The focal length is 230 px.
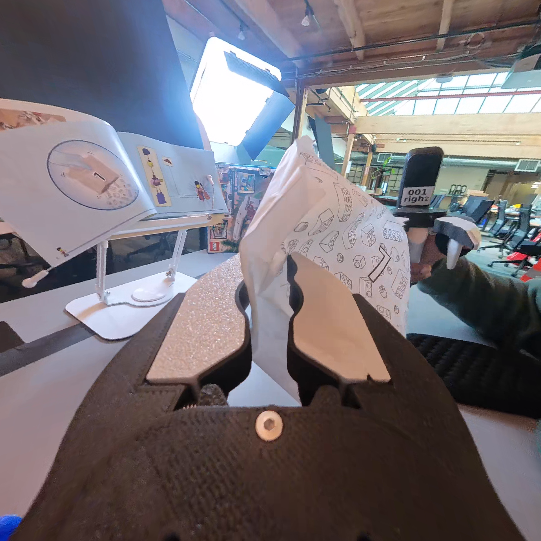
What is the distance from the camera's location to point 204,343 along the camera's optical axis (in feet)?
0.239

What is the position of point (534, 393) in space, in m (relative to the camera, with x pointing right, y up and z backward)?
(0.343, -0.159, -0.294)

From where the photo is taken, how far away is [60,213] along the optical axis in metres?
0.237

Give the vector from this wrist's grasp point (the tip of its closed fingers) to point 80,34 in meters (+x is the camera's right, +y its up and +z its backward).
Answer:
(-0.258, 0.312, -0.165)

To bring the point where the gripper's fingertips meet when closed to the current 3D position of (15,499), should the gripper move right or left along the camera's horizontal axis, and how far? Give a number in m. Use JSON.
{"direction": "left", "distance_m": 0.194}

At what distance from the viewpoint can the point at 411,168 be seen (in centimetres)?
32.1

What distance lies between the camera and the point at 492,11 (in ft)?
10.358

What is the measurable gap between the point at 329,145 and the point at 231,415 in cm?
144.4

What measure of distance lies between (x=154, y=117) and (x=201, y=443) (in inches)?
18.85

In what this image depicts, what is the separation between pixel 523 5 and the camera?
299.8 cm

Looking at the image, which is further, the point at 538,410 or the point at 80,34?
the point at 80,34

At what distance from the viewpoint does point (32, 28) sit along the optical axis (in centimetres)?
26.8

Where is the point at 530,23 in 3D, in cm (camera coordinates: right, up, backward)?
(320.2, 304.5, -279.6)

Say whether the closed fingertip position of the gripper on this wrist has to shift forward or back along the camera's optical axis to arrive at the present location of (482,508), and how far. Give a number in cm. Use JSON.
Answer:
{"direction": "back", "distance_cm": 10.2}

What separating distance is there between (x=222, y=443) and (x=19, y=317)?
1.649 feet

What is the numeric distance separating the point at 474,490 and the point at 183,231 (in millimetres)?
479

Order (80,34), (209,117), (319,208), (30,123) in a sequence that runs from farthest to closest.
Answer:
(209,117) > (80,34) > (30,123) > (319,208)

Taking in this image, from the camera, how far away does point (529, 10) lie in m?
3.054

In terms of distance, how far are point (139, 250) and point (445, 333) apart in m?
2.731

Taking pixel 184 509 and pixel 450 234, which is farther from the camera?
pixel 450 234

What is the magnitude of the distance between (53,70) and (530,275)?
3382mm

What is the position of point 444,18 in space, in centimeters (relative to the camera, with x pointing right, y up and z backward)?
(235.6, 342.2, -307.8)

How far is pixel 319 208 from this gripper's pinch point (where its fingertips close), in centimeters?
4.1

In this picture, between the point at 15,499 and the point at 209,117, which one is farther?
the point at 209,117

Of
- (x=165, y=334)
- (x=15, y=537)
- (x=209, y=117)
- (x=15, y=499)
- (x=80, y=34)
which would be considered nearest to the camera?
(x=15, y=537)

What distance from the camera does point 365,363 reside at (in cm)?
6.7

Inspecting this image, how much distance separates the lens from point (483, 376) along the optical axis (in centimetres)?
31.3
